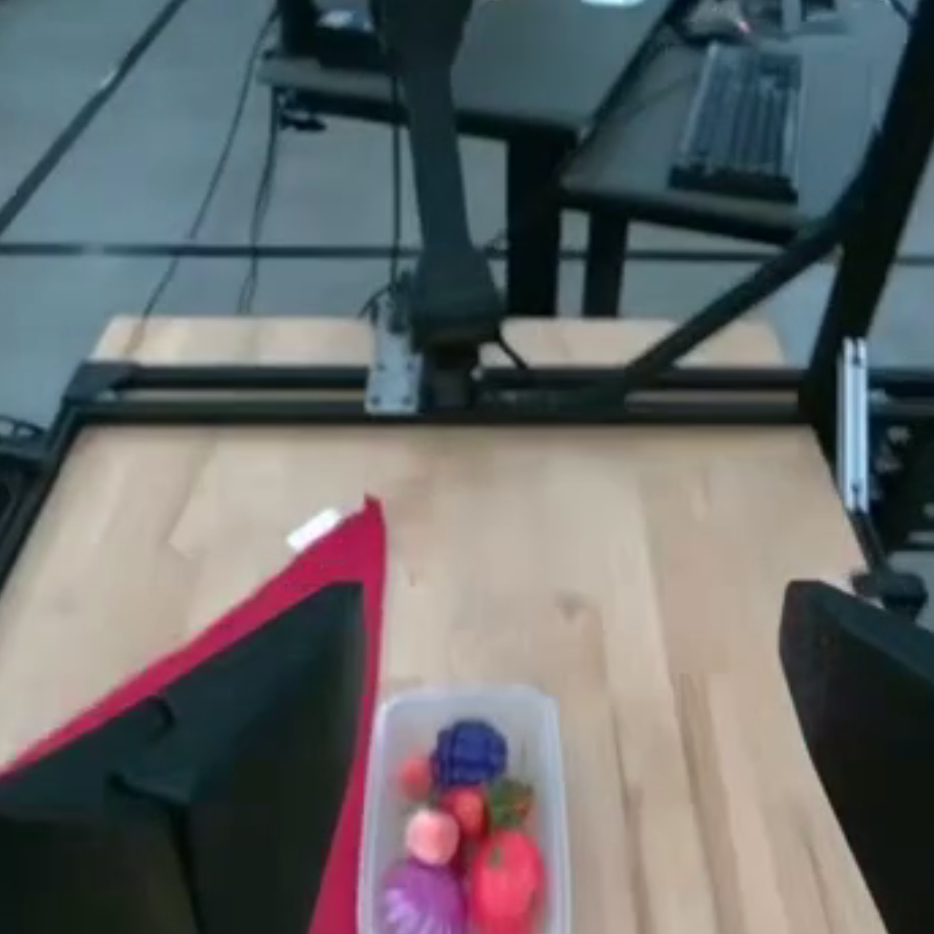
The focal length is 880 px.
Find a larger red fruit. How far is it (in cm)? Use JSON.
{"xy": [509, 875], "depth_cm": 51.5}
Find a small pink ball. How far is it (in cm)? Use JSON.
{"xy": [430, 832], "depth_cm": 52.0}
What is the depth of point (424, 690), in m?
0.594
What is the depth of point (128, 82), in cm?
374.6
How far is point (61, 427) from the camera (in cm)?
83.0
